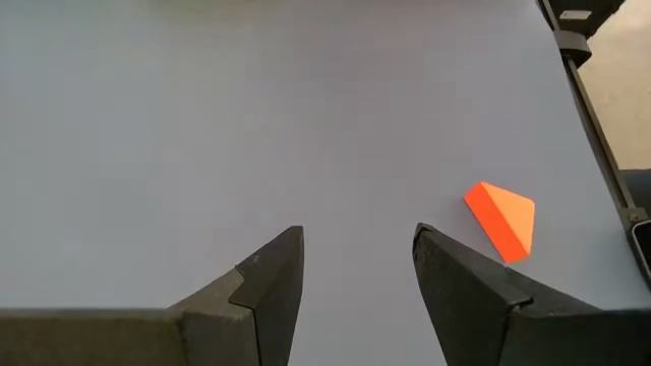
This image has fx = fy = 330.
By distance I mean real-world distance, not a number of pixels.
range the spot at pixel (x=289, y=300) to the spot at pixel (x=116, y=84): 0.300 m
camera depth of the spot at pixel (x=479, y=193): 0.241 m
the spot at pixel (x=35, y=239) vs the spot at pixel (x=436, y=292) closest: the spot at pixel (x=436, y=292)
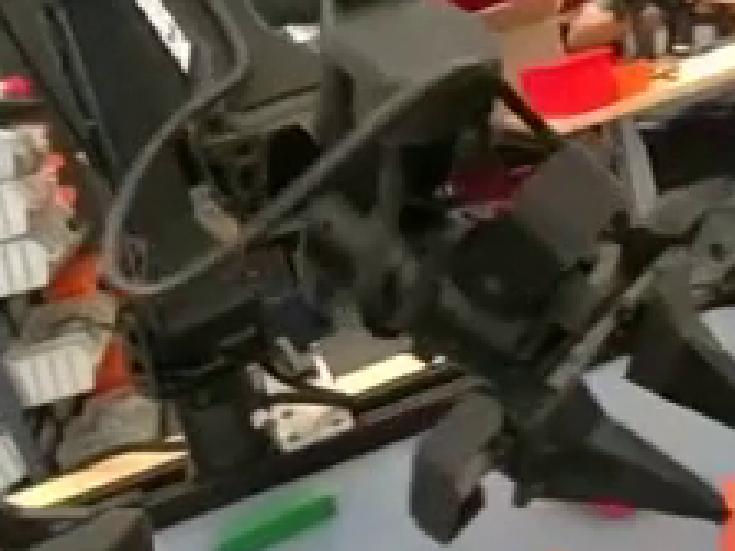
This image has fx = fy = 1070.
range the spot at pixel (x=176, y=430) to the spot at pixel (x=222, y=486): 0.057 m
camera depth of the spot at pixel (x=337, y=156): 0.413 m
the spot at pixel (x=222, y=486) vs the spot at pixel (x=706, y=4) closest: the spot at pixel (x=222, y=486)
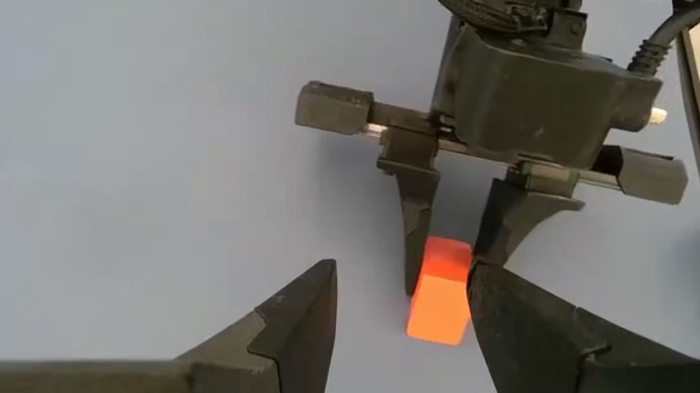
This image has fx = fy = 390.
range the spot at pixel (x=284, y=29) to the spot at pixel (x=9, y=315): 0.225 m
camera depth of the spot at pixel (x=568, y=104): 0.127 m
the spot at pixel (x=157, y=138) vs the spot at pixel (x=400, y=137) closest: the spot at pixel (x=400, y=137)
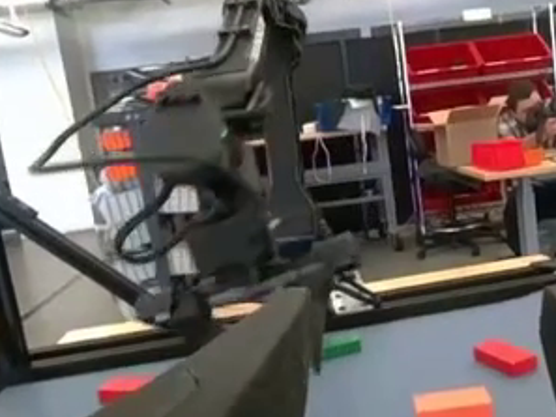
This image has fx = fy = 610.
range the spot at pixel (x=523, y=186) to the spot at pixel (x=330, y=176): 1.756 m
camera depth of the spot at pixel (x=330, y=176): 4.204 m
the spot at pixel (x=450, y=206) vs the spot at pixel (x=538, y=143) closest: the spot at pixel (x=538, y=143)
